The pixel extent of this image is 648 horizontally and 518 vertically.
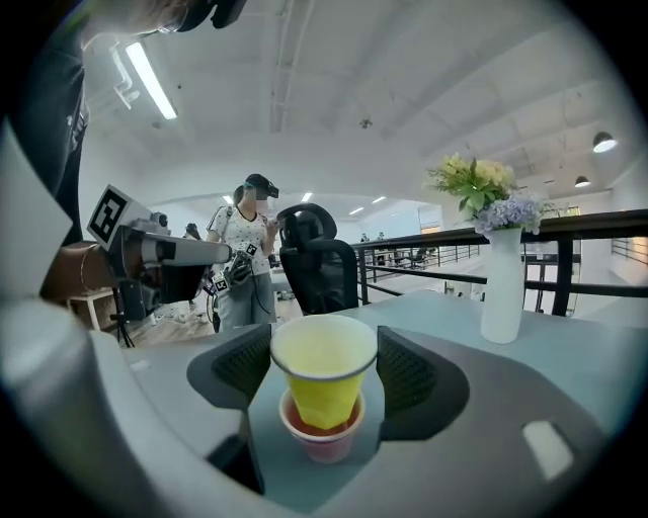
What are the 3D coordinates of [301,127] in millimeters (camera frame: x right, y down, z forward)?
(-472, -2578, 2564)

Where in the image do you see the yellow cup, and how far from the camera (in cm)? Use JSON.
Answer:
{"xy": [325, 390], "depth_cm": 6.5}

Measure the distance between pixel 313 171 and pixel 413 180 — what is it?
8.935 feet

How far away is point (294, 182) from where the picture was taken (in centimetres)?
277.8

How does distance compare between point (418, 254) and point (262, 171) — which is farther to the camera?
point (418, 254)

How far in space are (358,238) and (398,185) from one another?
1959mm

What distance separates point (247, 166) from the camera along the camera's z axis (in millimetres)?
2468

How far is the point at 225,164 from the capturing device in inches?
91.72

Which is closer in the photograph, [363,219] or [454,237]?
[454,237]

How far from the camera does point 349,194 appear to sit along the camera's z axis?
124.13 inches

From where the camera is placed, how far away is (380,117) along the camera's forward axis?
2387 millimetres

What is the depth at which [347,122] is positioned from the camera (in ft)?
8.333

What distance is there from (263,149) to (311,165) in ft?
3.229

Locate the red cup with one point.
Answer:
[322, 437]

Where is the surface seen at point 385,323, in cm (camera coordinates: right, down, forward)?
(17.6, 19.8, 40.7)

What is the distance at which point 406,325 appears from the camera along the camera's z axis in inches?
14.84

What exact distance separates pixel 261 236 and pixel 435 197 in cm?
501.4

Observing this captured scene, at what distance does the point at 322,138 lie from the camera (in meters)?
2.731

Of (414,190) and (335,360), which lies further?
(414,190)

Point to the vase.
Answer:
(504,283)
